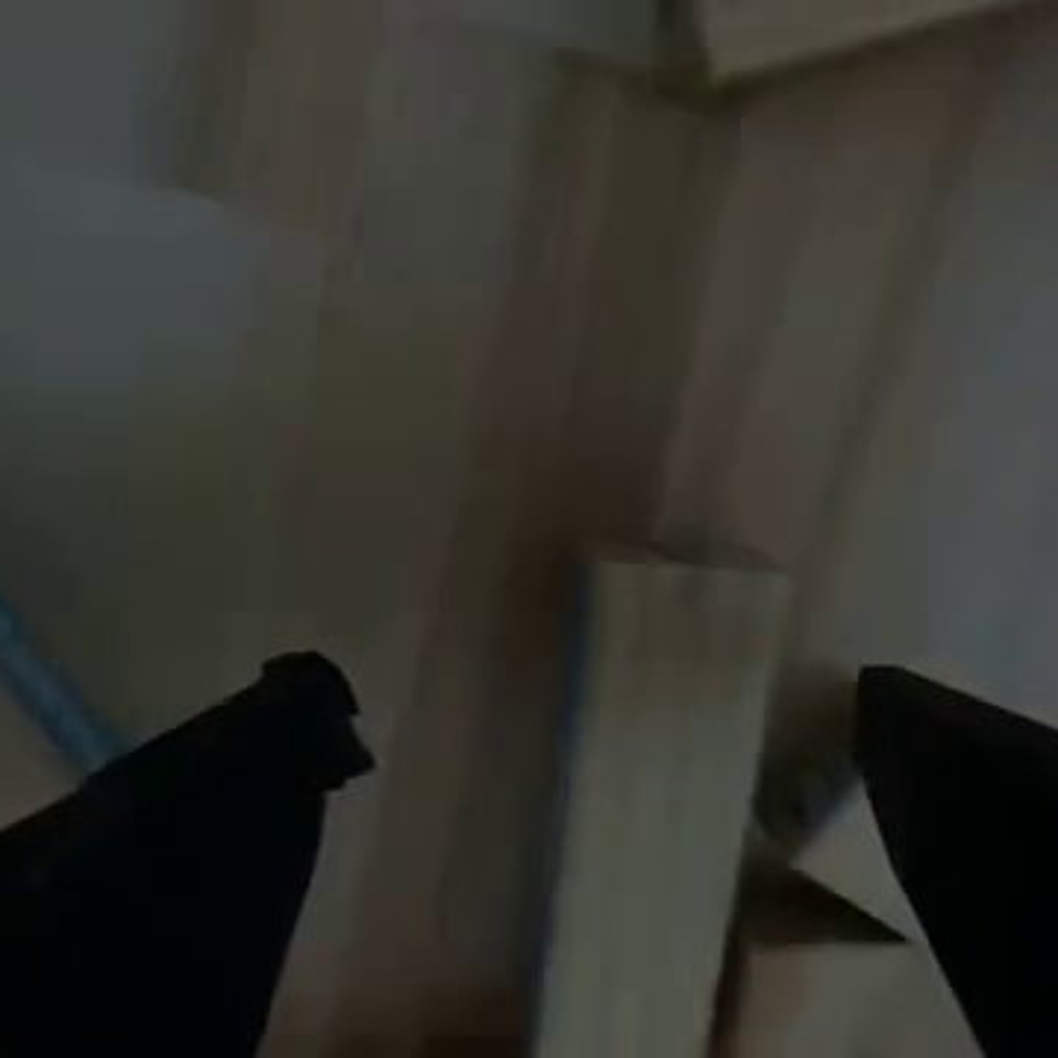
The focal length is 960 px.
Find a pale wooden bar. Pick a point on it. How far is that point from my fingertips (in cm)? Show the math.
Where the fingertips would meet: at (604, 697), depth ≈ 10.9 cm
Pale wooden bar: at (659, 780), depth ≈ 12.3 cm
Ahead = object depth − fingertip depth = 12.3 − 10.9 = 1.4 cm
Right of the fingertips ≈ 0.9 cm
Down from the fingertips ≈ 1.3 cm
Straight-line distance = √(ahead² + right² + down²) = √(1.4² + 0.9² + 1.3²) = 2.1 cm
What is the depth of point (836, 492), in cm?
13.0
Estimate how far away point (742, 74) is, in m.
0.104
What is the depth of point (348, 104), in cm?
11.0
